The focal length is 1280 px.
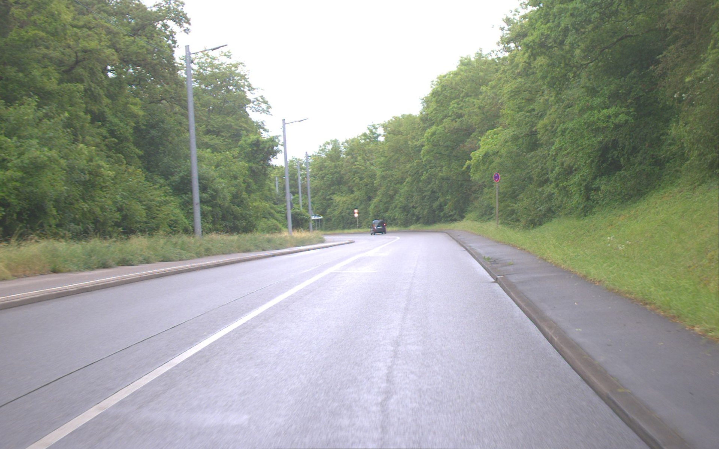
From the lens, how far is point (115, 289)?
24302mm

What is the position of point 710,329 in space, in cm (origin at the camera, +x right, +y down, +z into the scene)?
(362, 112, 1317)

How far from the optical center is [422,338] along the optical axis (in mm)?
14388

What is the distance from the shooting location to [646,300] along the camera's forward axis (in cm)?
1672

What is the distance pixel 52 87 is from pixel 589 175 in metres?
21.1

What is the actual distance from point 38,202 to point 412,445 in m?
33.6

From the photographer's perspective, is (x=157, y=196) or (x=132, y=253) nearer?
(x=132, y=253)

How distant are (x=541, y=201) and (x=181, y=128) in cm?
2051

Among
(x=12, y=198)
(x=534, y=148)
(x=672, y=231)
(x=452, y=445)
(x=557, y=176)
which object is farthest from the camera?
(x=534, y=148)

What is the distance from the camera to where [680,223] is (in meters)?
30.9

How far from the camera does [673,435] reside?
7898mm

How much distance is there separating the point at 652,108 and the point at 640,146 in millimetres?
1855

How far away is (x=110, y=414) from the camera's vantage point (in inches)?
361

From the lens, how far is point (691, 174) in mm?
42977

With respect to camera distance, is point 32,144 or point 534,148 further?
point 534,148

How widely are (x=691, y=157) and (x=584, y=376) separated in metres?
33.8

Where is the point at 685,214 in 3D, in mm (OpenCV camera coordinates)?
(8466, -126, 33124)

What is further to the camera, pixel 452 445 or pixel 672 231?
pixel 672 231

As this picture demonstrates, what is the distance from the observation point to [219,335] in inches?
589

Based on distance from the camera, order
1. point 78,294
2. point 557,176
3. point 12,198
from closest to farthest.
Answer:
point 78,294
point 12,198
point 557,176

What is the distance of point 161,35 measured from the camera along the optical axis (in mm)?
72785

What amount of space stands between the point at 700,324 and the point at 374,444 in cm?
625

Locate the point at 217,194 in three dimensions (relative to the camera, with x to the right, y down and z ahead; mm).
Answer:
(-7473, -1353, 68578)
